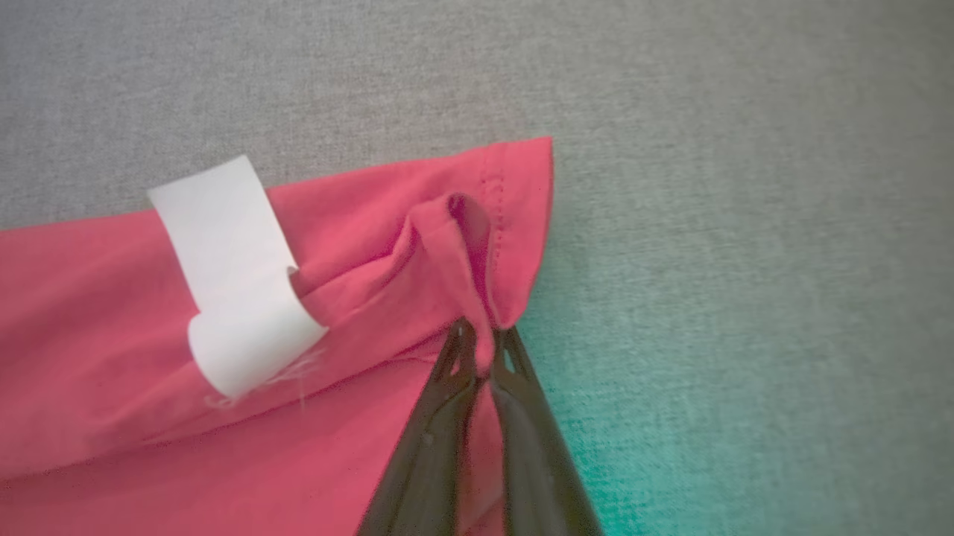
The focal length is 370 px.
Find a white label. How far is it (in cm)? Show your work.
Location: (230, 275)
Edges: (191, 294), (290, 250)
Size in pixels = sqrt((290 - 191)**2 + (294 - 250)**2) = 108 px
True size ~ 2.7 cm
Depth = focal length * true size / size in pixels = 370 * 2.7 / 108 = 9.3 cm
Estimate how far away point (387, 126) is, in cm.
12.2
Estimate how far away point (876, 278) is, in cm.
11.0
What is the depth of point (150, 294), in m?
0.094
